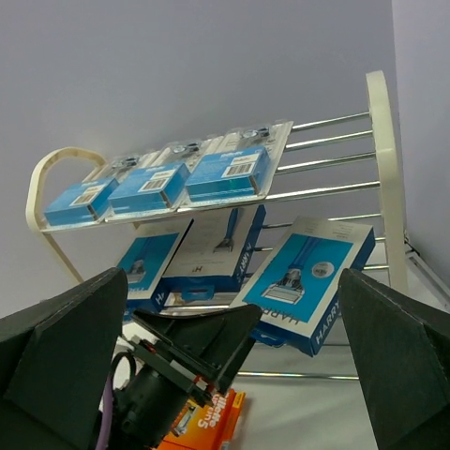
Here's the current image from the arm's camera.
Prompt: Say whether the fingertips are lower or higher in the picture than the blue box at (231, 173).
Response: lower

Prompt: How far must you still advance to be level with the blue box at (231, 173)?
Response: 20.9 cm

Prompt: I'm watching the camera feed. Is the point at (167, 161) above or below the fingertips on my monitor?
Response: above

